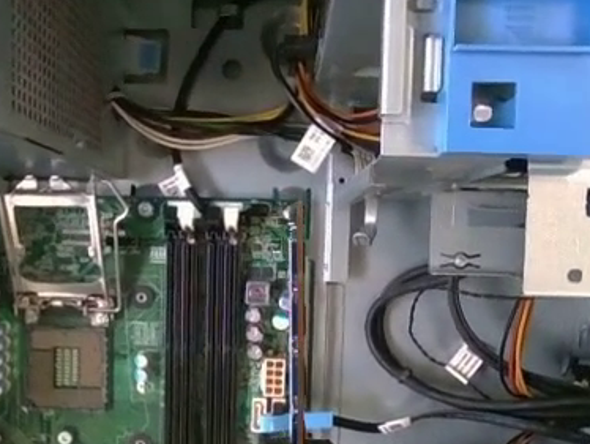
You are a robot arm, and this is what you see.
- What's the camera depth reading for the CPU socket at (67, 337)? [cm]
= 30.0
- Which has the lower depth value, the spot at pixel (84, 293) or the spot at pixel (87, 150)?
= spot at pixel (87, 150)
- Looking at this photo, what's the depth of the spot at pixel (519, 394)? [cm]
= 28.4
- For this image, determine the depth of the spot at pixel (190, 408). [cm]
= 29.7
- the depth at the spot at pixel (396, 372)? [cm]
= 30.8
